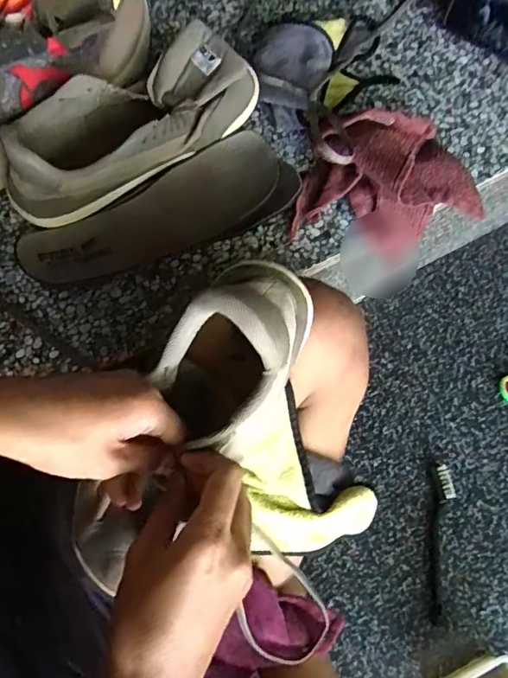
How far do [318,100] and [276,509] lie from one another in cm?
41.7

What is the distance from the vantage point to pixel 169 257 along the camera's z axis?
0.508 m

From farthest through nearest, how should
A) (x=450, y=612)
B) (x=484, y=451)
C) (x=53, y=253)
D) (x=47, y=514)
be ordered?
1. (x=484, y=451)
2. (x=450, y=612)
3. (x=53, y=253)
4. (x=47, y=514)

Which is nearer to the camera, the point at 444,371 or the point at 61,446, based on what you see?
the point at 61,446

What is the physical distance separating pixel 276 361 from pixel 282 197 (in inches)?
9.56

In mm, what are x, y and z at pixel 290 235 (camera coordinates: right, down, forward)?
(38, -107, 518)

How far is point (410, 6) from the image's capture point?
622 millimetres

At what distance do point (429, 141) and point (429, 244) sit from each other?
0.141m

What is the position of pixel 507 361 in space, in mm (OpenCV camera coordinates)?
(334, 30, 659)

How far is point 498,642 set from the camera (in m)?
0.558

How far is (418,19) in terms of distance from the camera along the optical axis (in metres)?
0.617

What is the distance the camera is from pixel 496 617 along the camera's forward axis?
56.6 cm

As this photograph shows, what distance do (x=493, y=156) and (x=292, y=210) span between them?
23.5cm

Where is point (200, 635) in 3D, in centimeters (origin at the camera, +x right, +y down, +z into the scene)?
(-3.1, 17.1, 28.8)

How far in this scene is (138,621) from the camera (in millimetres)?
280

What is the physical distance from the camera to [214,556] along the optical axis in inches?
11.26

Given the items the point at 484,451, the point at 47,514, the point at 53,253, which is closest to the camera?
the point at 47,514

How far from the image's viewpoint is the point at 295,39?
557 millimetres

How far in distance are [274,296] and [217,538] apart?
0.155 m

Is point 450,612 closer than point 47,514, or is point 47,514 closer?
point 47,514

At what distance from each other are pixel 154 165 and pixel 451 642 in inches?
24.13

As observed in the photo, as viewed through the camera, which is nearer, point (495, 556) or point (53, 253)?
point (53, 253)

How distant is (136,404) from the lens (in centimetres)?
32.6
